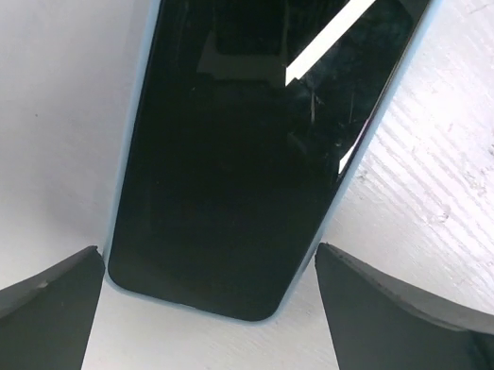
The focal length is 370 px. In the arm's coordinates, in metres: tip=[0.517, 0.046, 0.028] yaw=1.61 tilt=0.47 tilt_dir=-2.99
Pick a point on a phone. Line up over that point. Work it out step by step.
Phone: pixel (273, 72)
Where the gripper would land: (209, 252)
Error right in the picture ≈ 0.022 m
Error up in the picture ≈ 0.069 m
Picture right, in the arm's axes = (cos(yaw), sin(yaw)) = (cos(1.61), sin(1.61)) = (-0.039, 0.999)
Picture up, in the arm's axes = (-sin(yaw), cos(yaw)) = (-0.999, -0.039)
Move = error right · picture right + error up · picture up = 0.022 · (-0.039, 0.999) + 0.069 · (-0.999, -0.039) = (-0.070, 0.019) m
Goal = tip + move = (0.517, 0.046) + (-0.070, 0.019) = (0.447, 0.065) m
Length of the move = √((-0.070)² + 0.019²) = 0.073 m
Lined up to begin with (within 0.02 m)? 0.073 ≥ 0.02, so no
